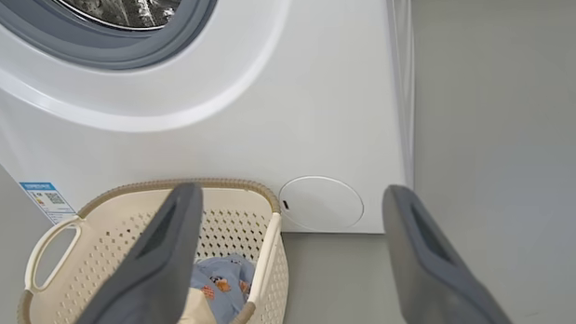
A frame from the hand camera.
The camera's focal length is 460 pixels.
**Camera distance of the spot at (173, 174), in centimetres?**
58.2

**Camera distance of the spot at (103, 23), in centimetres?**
51.2

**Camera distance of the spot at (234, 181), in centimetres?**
55.8

